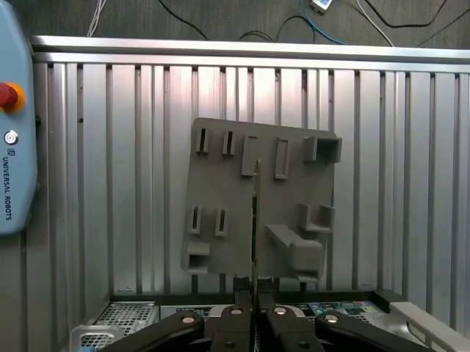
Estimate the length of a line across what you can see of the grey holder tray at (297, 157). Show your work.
Actual size ≈ 20.0 cm
Edges: (187, 195), (333, 208)
Size in pixels = √((333 - 187)² + (208 - 195)²) = 147 px
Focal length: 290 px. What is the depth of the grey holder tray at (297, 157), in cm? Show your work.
Depth = focal length · actual size / size in pixels = 290 · 20.0 / 147 = 39.5 cm
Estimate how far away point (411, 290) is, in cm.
43.7
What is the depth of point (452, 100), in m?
0.436
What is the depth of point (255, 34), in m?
1.235
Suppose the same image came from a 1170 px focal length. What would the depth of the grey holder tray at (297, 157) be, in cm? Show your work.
Depth = focal length · actual size / size in pixels = 1170 · 20.0 / 147 = 159.2 cm
